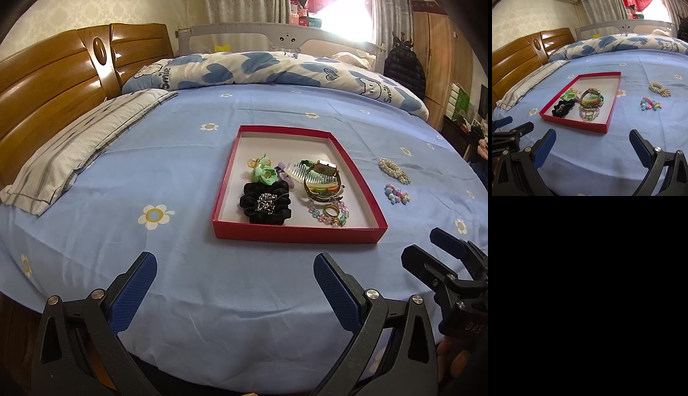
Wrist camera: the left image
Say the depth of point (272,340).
126 millimetres
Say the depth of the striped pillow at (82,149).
351 millimetres
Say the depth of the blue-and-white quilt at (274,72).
762 millimetres
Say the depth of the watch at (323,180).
252 millimetres
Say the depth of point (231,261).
186 millimetres
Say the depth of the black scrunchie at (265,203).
225 millimetres
